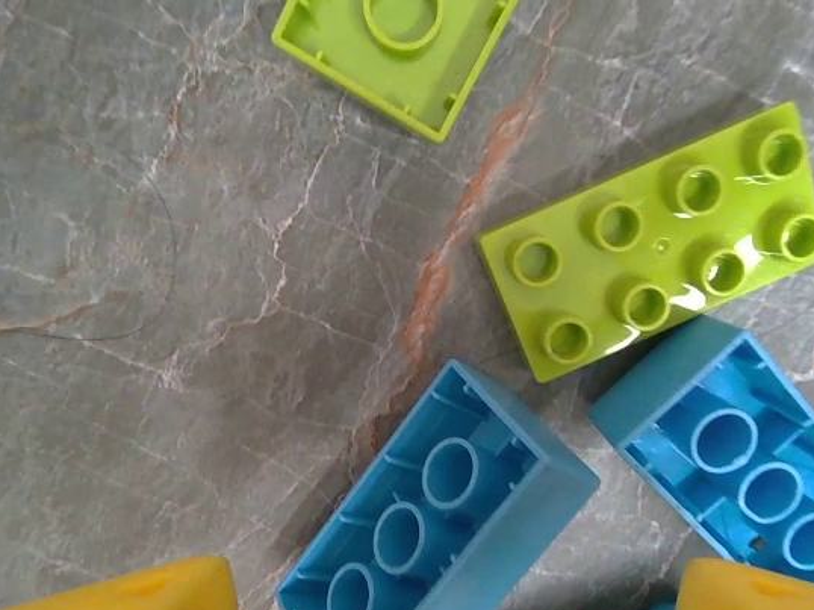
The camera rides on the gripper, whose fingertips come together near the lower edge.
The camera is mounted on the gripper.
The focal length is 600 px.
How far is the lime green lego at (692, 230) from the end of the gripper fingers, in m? About 0.078 m.
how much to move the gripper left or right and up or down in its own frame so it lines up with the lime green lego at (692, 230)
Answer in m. 0.045 m right; 0.046 m up.
